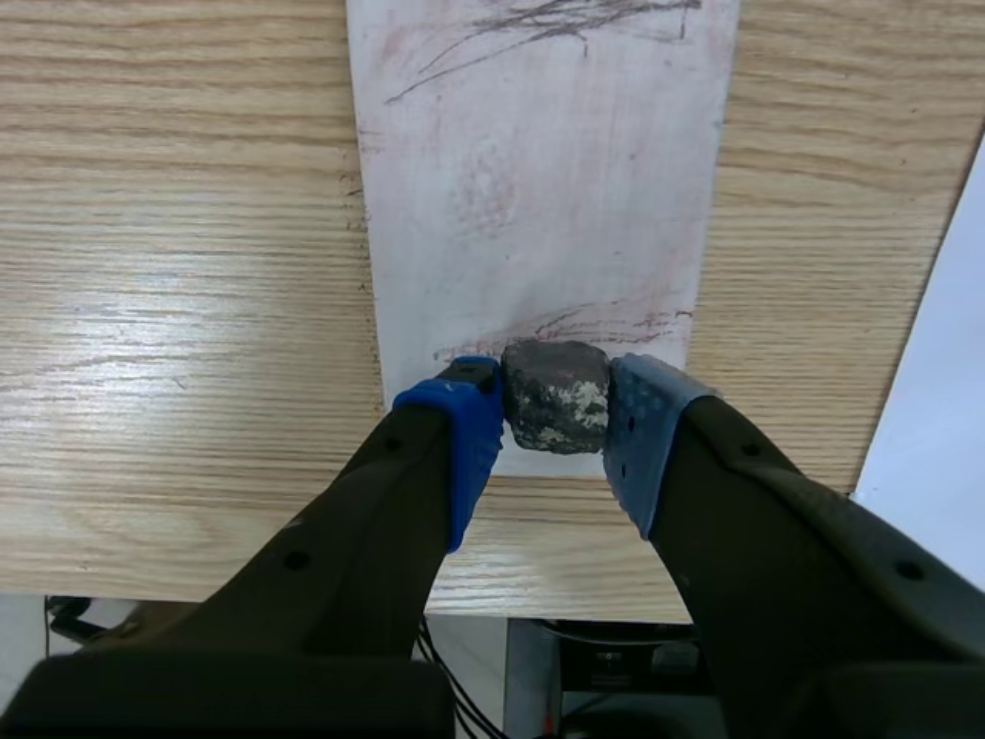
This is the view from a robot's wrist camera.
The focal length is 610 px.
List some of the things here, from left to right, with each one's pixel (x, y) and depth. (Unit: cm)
white rectangular board: [544, 170]; 10.6 cm
white rectangular board: [922, 473]; 14.4 cm

